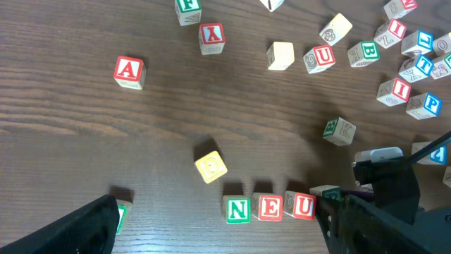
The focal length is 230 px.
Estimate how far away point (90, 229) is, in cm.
7.9
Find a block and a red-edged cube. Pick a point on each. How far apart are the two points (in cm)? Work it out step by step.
Block: at (210, 165), depth ≈ 27.9 cm
Red-edged cube: at (266, 210), depth ≈ 28.3 cm
Difference in the image plane ≈ 9.0 cm
Depth difference = 28.3 - 27.9 = 0.4 cm
Distance = √(difference in the image plane² + depth difference²) = √(9.0² + 0.4²) = 9.0 cm
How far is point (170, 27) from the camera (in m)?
0.328
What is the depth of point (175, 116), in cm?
31.0
